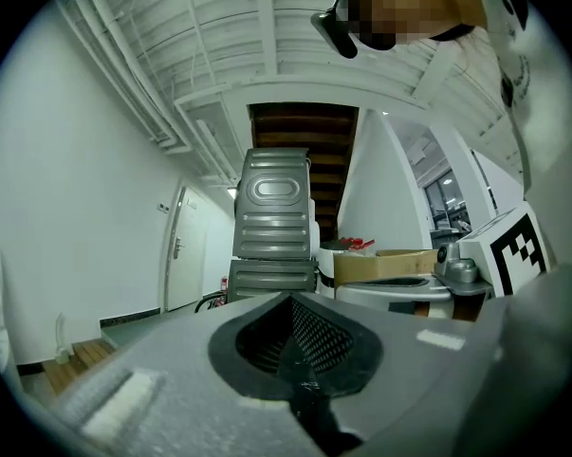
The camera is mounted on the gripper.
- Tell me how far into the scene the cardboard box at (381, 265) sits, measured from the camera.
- Roughly 52.7 centimeters from the viewpoint.
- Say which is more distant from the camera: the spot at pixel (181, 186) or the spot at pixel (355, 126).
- The spot at pixel (181, 186) is the more distant one.
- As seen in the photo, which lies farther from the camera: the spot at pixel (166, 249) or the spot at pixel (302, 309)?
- The spot at pixel (166, 249), it's more distant.
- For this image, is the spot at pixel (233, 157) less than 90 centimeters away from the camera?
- No
